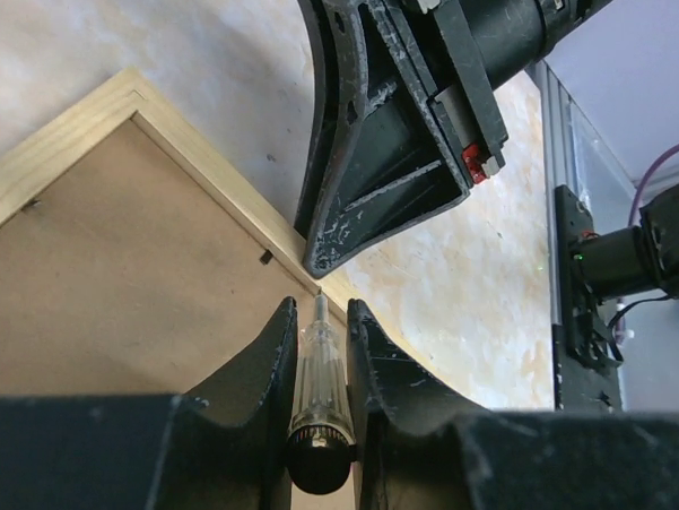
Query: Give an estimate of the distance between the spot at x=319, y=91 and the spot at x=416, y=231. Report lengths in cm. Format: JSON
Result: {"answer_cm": 14.3}
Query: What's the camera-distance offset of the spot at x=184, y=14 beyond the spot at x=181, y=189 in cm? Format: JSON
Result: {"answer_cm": 4.1}
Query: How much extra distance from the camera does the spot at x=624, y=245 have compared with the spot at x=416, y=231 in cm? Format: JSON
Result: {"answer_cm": 11.9}
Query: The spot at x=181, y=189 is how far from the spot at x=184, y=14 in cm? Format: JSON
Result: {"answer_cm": 10.5}
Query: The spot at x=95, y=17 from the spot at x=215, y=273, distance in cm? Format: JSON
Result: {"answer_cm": 12.5}
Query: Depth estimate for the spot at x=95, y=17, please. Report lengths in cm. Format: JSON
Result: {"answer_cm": 20.9}
